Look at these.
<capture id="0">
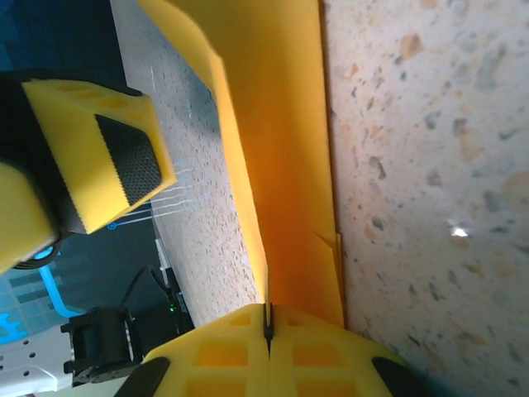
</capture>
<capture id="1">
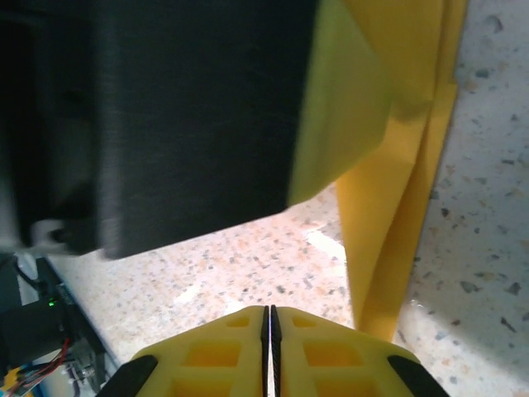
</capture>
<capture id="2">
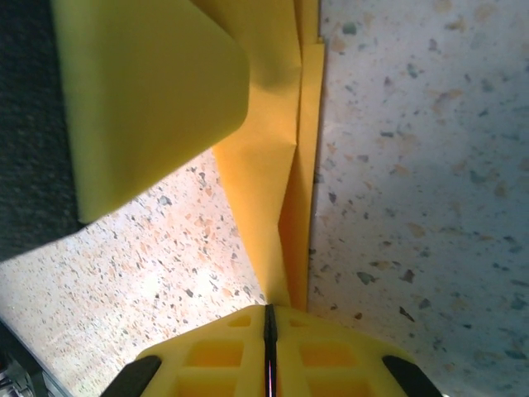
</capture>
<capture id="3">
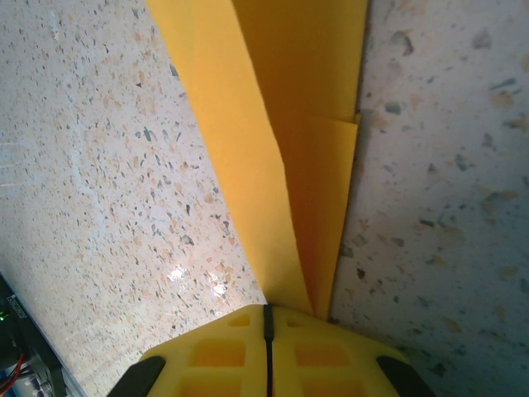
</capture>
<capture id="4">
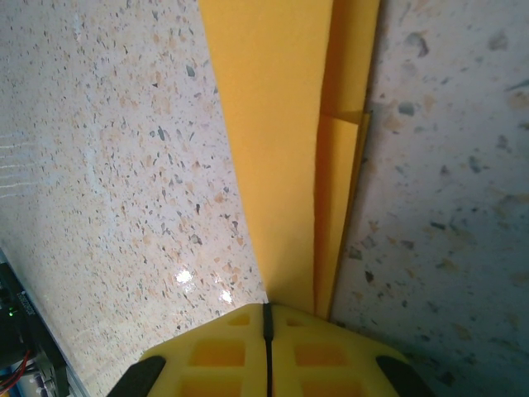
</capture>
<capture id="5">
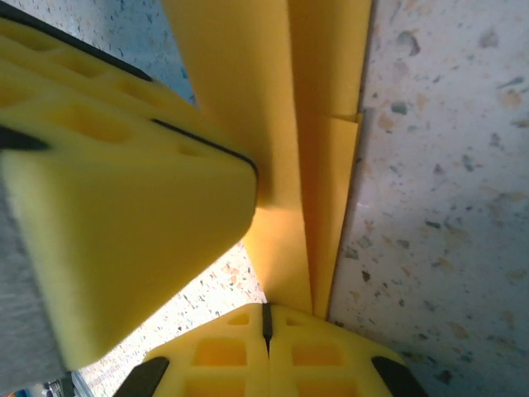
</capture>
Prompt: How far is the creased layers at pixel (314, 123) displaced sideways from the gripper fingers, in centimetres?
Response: right 0.8

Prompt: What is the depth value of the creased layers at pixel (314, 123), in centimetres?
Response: 6.5

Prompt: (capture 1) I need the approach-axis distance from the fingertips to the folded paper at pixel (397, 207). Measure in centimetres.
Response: 1.6

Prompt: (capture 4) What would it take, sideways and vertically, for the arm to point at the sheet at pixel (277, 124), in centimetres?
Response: right 0.1 / up 5.6

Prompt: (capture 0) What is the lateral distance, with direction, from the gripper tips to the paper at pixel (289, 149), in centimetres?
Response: right 0.4

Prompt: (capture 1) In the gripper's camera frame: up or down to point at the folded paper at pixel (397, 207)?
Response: up

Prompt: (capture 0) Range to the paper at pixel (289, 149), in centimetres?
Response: 7.5

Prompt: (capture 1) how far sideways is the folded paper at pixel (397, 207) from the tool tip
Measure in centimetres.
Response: right 3.7

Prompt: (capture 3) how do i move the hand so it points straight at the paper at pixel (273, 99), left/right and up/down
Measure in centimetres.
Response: right 0.0 / up 6.1

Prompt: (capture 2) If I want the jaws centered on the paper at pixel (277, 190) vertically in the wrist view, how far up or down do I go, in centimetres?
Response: up 3.9

